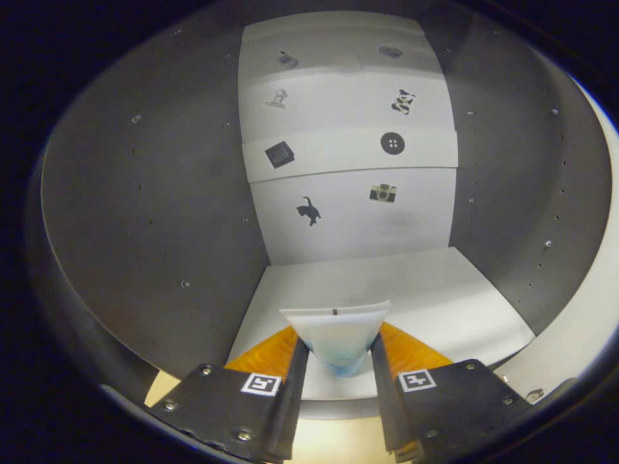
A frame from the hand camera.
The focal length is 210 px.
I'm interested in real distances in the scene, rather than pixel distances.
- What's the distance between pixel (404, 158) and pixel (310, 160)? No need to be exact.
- 152 millimetres.
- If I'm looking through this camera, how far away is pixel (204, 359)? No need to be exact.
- 150 millimetres.
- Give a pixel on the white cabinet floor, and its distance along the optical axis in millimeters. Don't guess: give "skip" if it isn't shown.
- (438, 303), 214 millimetres
